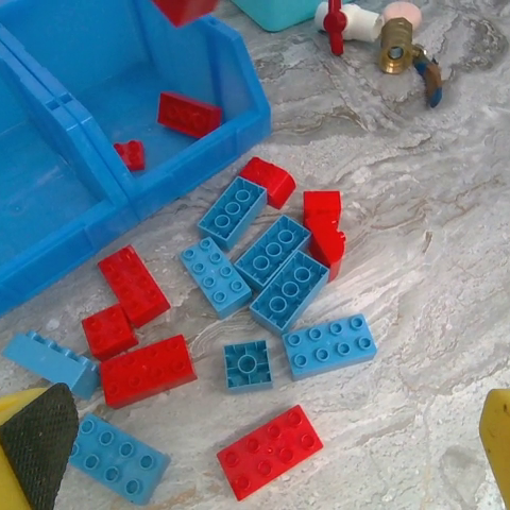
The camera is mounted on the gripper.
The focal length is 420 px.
Sliding the brass fitting over to the red lego @ 270,451 would move it in the image in this vertical direction: down.
Which way the brass fitting moves to reach the red lego @ 270,451, left or right in the image: left.
toward the red lego @ 270,451, the camera-relative depth direction for the brass fitting: closer
